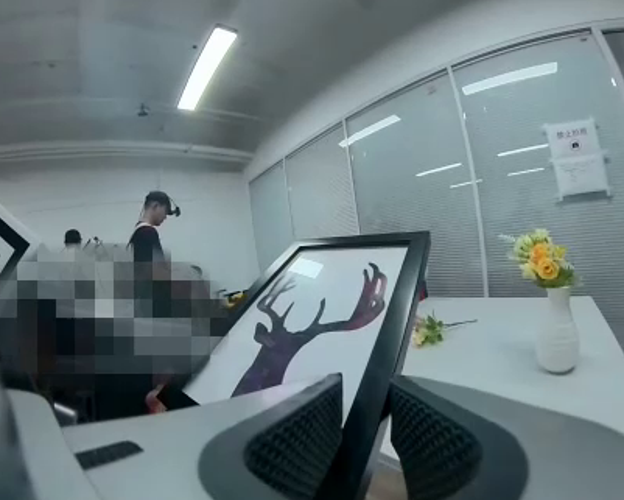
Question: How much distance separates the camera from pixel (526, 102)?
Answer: Approximately 0.943 metres

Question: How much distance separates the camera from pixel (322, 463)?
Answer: Approximately 0.081 metres

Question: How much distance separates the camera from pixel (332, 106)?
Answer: Approximately 2.336 metres

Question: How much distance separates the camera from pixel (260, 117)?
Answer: Approximately 3.351 metres

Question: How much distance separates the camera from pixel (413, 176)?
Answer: Approximately 1.666 metres

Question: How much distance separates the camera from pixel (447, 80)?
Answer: Approximately 1.341 metres

